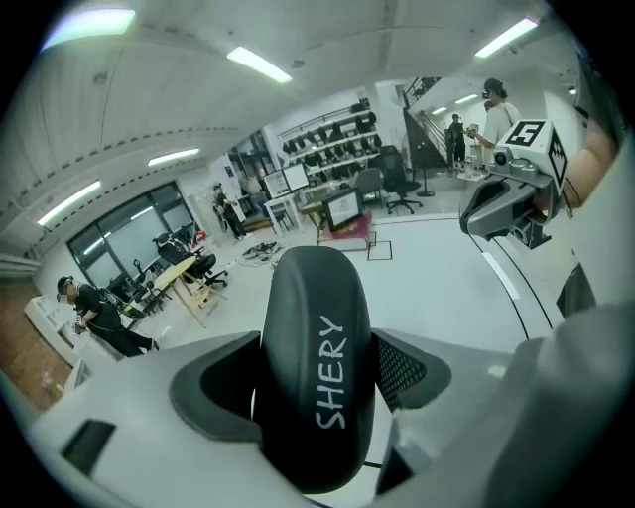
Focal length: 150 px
Let me check the distance from point (390, 199) to point (390, 160).
[A] 0.39 m
[B] 0.19 m
[C] 0.80 m
[D] 0.10 m

C

Depth check: is point (368, 222) in front of point (390, 199) from the camera's point of view?
[A] Yes
[B] No

A

Does the camera see point (390, 160) from a shorter distance than point (444, 268)?
[A] No
[B] Yes

A

At what distance from the camera does point (365, 178) appear?
[A] 4.30 m
[B] 2.38 m

B

How far is point (365, 178) located from point (368, 222)?
[A] 3.46 m
[B] 2.35 m
[C] 7.54 m
[D] 5.11 m

B

how far away is point (369, 159) from the camera in this shot
[A] 4.46 m
[B] 1.42 m
[C] 0.80 m
[D] 2.52 m

D

